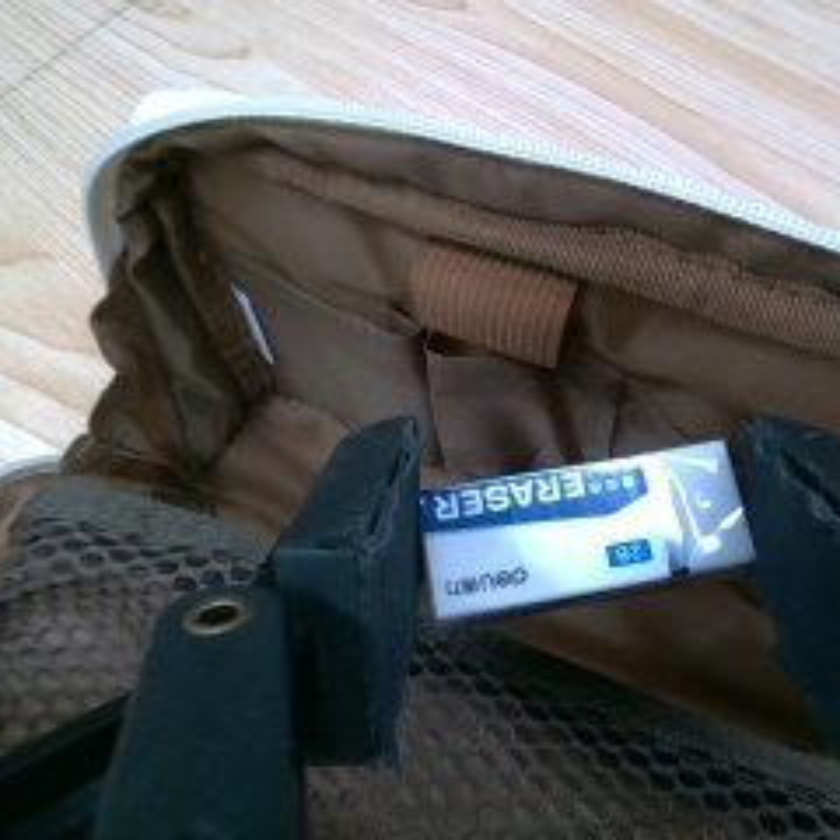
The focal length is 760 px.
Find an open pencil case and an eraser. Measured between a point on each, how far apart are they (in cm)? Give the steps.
Open pencil case: at (827, 323), depth: about 10.0 cm
Eraser: at (582, 526), depth: about 8.7 cm
Gap in the image plane: about 4.2 cm
Depth gap = 10.0 - 8.7 = 1.3 cm
Total distance = sqrt(gap in the image plane^2 + depth gap^2) = sqrt(4.2^2 + 1.3^2) = 4.4 cm
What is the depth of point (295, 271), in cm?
13.8
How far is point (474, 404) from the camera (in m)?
0.149
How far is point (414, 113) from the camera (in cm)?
24.6
